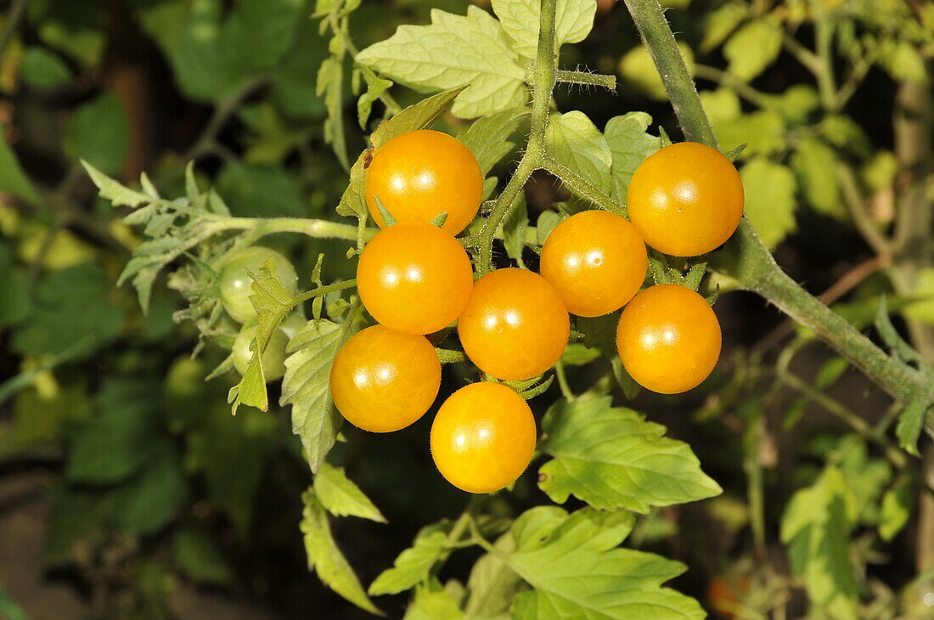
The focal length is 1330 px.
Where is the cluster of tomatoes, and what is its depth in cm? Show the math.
Pixel: (509, 298)
Endpoints: (236, 365), (737, 223)
Span in pixels = √((737 − 236)² + (365 − 223)²) = 521 px
Physical span ≈ 10.8 cm
Depth = focal length × physical span ÷ span in pixels = 1330 × 10.8 ÷ 521 = 27.6 cm
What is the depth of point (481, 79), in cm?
31.9
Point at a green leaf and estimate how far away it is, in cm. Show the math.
Pixel: (617, 459)
Endpoints: (547, 438), (720, 490)
Span in pixels = √((720 − 547)² + (490 − 438)²) = 181 px
Physical span ≈ 4.7 cm
Depth = focal length × physical span ÷ span in pixels = 1330 × 4.7 ÷ 181 = 34.5 cm
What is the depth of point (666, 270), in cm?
29.9
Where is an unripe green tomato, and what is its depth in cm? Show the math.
Pixel: (244, 283)
Endpoints: (224, 302), (281, 255)
Span in pixels = √((281 − 224)² + (302 − 255)²) = 74 px
Physical span ≈ 1.9 cm
Depth = focal length × physical span ÷ span in pixels = 1330 × 1.9 ÷ 74 = 34.1 cm
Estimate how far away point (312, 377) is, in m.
0.30
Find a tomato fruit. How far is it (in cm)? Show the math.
Pixel: (685, 199)
Endpoints: (629, 218), (740, 180)
Span in pixels = √((740 − 629)² + (218 − 180)²) = 117 px
Physical span ≈ 2.4 cm
Depth = focal length × physical span ÷ span in pixels = 1330 × 2.4 ÷ 117 = 27.3 cm
